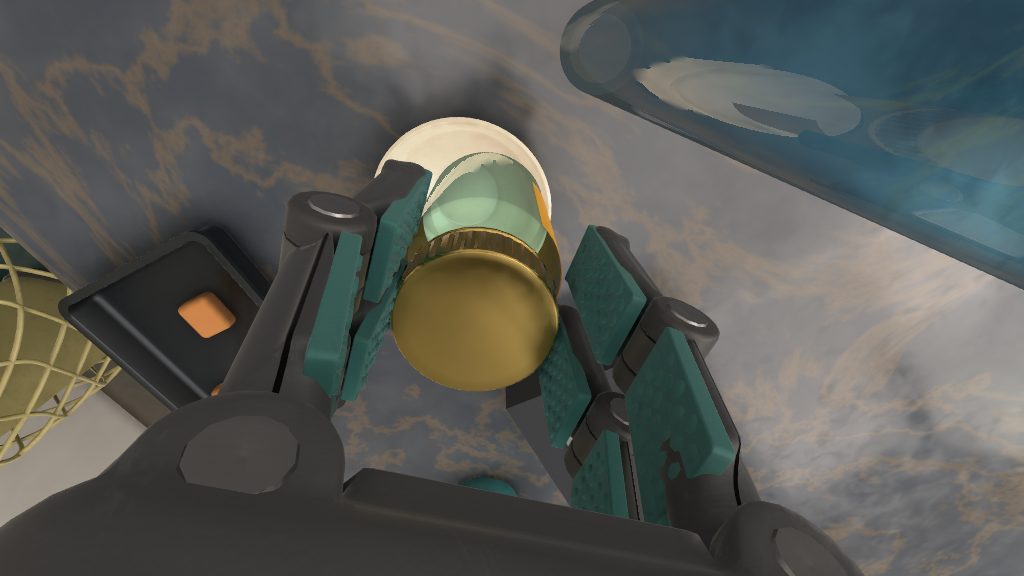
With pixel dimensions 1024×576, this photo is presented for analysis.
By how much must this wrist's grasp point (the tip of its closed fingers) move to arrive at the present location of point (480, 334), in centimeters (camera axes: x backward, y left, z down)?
(-0.5, 0.2, 1.2)

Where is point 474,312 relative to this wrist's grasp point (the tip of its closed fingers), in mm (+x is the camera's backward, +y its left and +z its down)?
(-1, 4, 5)

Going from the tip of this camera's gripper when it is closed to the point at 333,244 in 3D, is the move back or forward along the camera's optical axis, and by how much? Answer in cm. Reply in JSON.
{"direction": "back", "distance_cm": 5.1}

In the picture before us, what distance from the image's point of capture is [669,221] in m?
0.36

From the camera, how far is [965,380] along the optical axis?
44.7 centimetres

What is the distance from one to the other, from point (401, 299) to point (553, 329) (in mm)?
46

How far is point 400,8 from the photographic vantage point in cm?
28.2

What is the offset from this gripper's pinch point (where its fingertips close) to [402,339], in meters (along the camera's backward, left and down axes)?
(-0.005, 0.026, 0.014)

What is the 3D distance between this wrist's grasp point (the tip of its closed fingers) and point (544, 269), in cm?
2.2

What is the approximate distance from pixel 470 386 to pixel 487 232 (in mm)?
50

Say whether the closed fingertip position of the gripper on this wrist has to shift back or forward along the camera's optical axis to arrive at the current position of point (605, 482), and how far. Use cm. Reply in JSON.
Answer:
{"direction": "back", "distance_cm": 3.8}

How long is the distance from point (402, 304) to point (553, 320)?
45 millimetres

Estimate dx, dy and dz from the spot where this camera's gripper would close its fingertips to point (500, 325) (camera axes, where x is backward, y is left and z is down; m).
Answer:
(-0.003, -0.004, 0.009)

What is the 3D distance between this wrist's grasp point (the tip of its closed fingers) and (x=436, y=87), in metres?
0.23

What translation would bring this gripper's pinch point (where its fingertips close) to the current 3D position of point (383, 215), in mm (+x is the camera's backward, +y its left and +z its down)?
(40, 19, -16)

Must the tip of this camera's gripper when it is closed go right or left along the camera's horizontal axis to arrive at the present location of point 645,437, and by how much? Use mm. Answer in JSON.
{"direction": "right", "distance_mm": 31}

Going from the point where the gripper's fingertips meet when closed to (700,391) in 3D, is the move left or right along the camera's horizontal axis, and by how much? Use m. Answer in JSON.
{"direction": "right", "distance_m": 0.038}

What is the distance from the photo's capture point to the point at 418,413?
17.52 inches

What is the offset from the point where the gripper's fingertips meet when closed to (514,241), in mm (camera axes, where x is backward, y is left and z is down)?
(-6, -8, -16)

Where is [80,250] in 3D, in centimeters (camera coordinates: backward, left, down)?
(-35.3, 34.6, -3.0)
